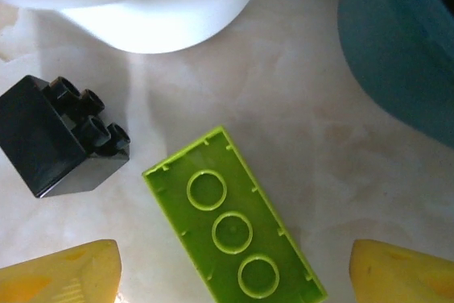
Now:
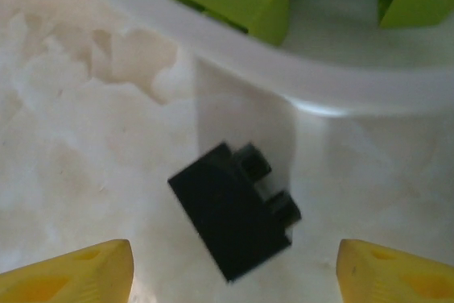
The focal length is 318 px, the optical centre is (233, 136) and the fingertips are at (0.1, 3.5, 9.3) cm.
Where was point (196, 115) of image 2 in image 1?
[39, 68]
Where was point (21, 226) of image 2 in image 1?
out of view
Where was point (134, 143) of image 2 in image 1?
out of view
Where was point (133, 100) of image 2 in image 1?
out of view
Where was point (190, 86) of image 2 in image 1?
[32, 41]
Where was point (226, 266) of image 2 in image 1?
[34, 185]
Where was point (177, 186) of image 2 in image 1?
out of view
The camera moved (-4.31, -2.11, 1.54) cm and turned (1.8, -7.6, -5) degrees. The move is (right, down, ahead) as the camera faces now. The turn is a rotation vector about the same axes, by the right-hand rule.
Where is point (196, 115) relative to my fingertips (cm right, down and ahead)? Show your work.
Match in image 1: (39, 68)
Lens distortion: small
Corrected for the turn = (39, 68) rotated by (-1.8, 7.6, 5) degrees = (99, 69)
Parallax in x = 99 - 196 = -97 px
Pixels from centre = 99 - 233 = -134 px
Depth = (focal length × move right - pixels from centre × move ahead) / parallax = (318 × (-4.31) - (-134) × 1.54) / (-97) = (-1370.58 - (-206.36)) / (-97) = -1164.22 / (-97) = 12.0 cm
Right of the camera = (x - centre x) × depth / focal length = (196 - 233) × 12.0 / 318 = -1.4 cm
Down from the camera = (y - centre y) × depth / focal length = (115 - 136) × 12.0 / 318 = -0.8 cm
Offset = (right, down, depth) - fingertips = (-1.4, -0.8, 12.0) - (0.1, 3.5, 9.3) = (-1.5, -4.3, 2.7) cm
Is that point where the fingertips would close? no
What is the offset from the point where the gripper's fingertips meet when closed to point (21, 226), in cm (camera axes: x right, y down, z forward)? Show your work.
Match in image 1: out of view, so can't triangulate
Depth by eye ≈ 12.6 cm
Right of the camera = (x - centre x) × depth / focal length = (21 - 233) × 12.6 / 318 = -8.4 cm
Down from the camera = (y - centre y) × depth / focal length = (226 - 136) × 12.6 / 318 = 3.6 cm
Offset = (right, down, depth) - fingertips = (-8.4, 3.6, 12.6) - (0.1, 3.5, 9.3) = (-8.5, 0.1, 3.3) cm
Is that point where the fingertips would close? no
